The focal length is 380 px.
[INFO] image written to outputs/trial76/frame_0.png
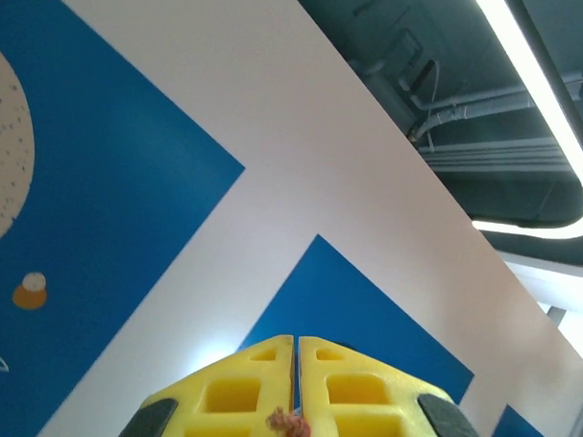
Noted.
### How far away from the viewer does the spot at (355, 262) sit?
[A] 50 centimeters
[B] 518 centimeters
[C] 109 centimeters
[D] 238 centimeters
[A] 50 centimeters

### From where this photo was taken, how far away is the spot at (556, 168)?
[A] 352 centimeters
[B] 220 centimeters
[B] 220 centimeters

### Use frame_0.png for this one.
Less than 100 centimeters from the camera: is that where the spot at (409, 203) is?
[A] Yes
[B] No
[A] Yes

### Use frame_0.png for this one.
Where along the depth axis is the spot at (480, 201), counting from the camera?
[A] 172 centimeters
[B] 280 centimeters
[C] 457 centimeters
[B] 280 centimeters

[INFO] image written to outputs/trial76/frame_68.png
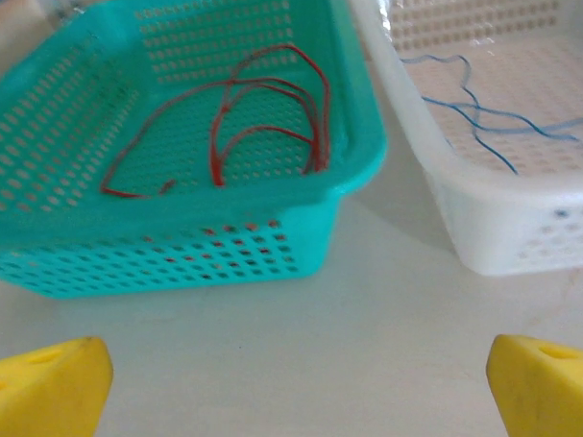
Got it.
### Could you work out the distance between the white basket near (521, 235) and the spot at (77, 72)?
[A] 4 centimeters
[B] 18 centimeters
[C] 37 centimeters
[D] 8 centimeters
[C] 37 centimeters

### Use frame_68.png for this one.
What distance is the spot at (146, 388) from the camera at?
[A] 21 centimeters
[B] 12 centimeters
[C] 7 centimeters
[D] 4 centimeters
[A] 21 centimeters

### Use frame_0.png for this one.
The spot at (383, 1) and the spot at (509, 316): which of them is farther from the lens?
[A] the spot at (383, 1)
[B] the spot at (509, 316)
[A] the spot at (383, 1)

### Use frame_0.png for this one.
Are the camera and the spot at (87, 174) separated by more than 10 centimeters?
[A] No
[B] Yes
[B] Yes

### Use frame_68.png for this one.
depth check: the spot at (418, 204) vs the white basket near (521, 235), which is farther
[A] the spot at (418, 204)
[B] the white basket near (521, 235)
[A] the spot at (418, 204)

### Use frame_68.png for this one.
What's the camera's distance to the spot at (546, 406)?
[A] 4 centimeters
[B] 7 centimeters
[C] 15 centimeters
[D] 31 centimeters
[B] 7 centimeters

